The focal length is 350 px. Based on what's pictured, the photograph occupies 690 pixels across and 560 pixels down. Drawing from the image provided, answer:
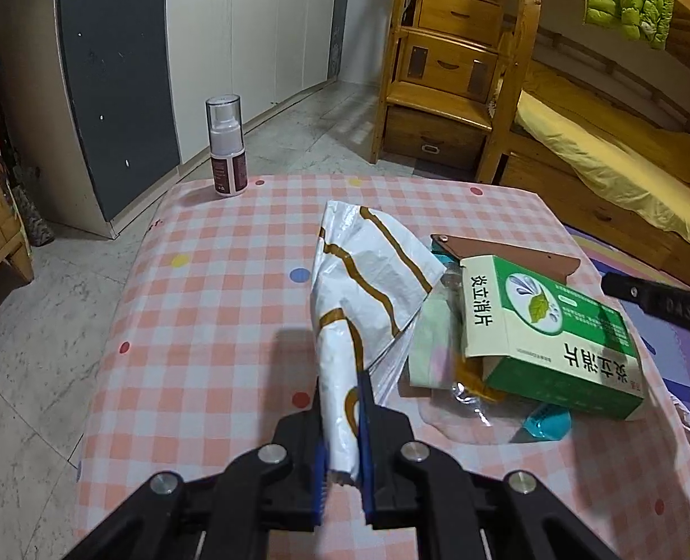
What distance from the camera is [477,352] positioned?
0.544 ft

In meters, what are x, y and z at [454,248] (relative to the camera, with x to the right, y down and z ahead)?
(0.083, -0.025, 0.251)

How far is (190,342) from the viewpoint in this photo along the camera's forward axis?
199 millimetres

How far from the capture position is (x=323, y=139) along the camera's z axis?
1502mm

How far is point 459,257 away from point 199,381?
0.196 metres

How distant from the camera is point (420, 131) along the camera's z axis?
1307 mm

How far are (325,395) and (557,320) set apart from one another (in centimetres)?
17.2

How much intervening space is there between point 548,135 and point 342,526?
1.295 meters

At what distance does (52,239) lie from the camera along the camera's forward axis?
0.877m

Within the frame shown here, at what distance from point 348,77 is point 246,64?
1.377 m

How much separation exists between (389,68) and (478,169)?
20.47 inches

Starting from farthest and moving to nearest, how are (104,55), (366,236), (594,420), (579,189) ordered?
(579,189), (104,55), (594,420), (366,236)

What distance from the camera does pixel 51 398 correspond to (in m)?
0.528

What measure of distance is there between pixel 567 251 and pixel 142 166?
3.676ft

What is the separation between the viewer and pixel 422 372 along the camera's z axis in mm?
185

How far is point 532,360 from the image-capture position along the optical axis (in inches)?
6.38

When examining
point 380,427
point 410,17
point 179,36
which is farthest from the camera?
point 410,17

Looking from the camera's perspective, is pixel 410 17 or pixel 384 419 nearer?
pixel 384 419

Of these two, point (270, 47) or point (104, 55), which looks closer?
point (104, 55)

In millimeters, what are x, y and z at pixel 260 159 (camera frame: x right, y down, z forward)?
(-338, -494, 1315)

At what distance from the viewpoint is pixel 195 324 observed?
21.0 cm

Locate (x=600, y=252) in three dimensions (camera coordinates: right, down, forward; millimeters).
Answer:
(1033, -133, 1117)

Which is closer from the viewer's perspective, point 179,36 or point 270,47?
point 179,36
